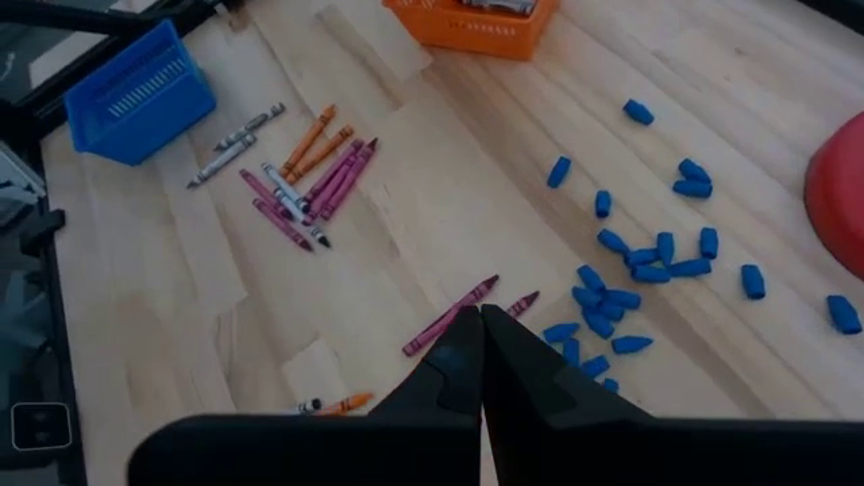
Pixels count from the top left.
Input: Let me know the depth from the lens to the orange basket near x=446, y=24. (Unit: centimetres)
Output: Maybe 40.7 centimetres.
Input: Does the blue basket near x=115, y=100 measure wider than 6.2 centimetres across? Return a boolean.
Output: true
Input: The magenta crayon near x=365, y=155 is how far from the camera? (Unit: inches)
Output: It's 16.4 inches away.
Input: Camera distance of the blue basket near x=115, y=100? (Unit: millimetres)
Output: Around 535 millimetres.
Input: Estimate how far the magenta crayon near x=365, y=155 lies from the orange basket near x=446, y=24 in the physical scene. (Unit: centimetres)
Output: Looks like 14.3 centimetres.
